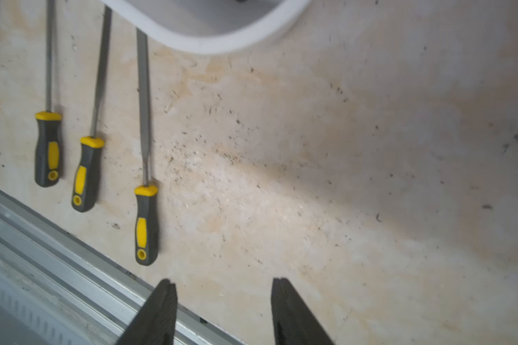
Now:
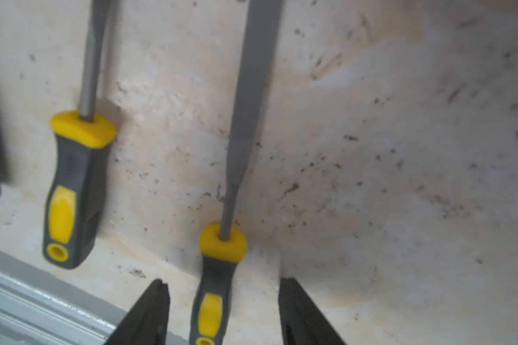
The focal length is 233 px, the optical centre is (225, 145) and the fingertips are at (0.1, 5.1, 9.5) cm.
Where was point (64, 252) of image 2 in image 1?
[79, 200]
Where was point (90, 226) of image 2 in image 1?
[92, 187]
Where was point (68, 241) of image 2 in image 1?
[82, 193]
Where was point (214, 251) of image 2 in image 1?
[141, 192]
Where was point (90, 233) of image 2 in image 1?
[92, 194]
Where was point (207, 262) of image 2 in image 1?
[138, 198]
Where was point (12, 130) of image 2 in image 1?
[67, 150]
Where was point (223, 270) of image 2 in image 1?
[144, 200]
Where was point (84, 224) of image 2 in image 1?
[90, 186]
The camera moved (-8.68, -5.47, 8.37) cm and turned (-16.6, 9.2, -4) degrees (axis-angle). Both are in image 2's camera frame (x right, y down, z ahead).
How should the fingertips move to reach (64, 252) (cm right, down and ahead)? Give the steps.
Same point in image 1: (79, 200)
Lens distortion: small
Without the rotation = (79, 200) rotated by (16.6, -9.2, 4) degrees = (23, 121)
Shift in y = 121 - 252 = -131 px
Pixels from centre = 121 - 145 = -24 px
Depth = (focal length × move down - pixels from centre × move ahead) / shift = (233 × (-5.47) - (-24) × 8.37) / (-131) = (-1274.51 - (-200.88)) / (-131) = -1073.63 / (-131) = 8.2 cm
Right of the camera ≈ -5.7 cm
Down from the camera ≈ 3.5 cm
From the fingertips = (right, down, depth) - fingertips = (-5.7, 3.5, 8.2) - (0.1, 5.1, 9.5) = (-5.8, -1.6, -1.3) cm
Between the fingers? no
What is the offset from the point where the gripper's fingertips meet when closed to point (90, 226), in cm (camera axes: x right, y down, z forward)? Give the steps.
Same point in image 1: (92, 187)
Lens distortion: small
Without the rotation = (92, 187) rotated by (16.6, -9.2, 4) degrees = (37, 108)
Shift in y = 108 - 226 = -118 px
Pixels from centre = 108 - 145 = -37 px
Depth = (focal length × move down - pixels from centre × move ahead) / shift = (233 × (-5.47) - (-37) × 8.37) / (-118) = (-1274.51 - (-309.69)) / (-118) = -964.82 / (-118) = 8.2 cm
Right of the camera ≈ -4.7 cm
Down from the camera ≈ 2.6 cm
From the fingertips = (right, down, depth) - fingertips = (-4.7, 2.6, 8.2) - (0.1, 5.1, 9.5) = (-4.8, -2.5, -1.3) cm
Between the fingers? no
